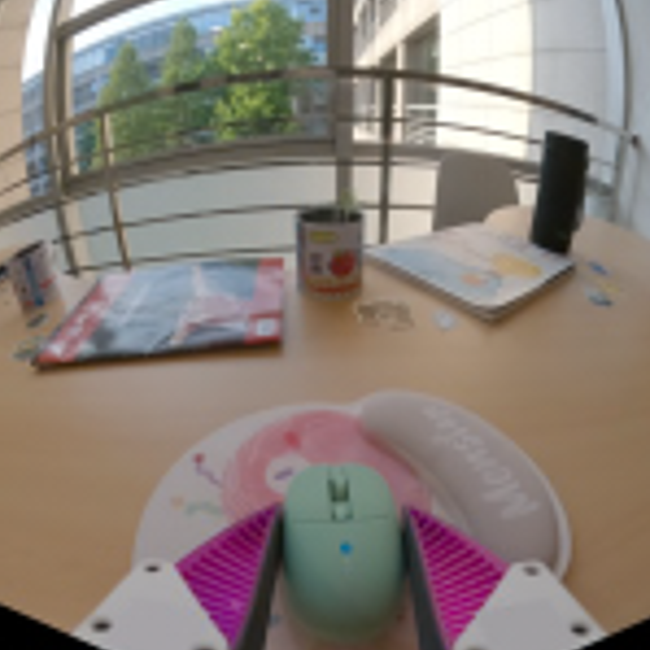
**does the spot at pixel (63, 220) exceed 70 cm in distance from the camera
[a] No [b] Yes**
b

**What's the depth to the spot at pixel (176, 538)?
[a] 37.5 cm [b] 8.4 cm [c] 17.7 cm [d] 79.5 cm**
c

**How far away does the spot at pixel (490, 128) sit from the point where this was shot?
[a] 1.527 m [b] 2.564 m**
a

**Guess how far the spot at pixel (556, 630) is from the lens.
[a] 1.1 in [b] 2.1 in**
b

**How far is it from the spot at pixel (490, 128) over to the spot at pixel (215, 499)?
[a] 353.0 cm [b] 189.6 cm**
b

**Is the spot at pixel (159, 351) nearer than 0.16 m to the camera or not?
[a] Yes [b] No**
b

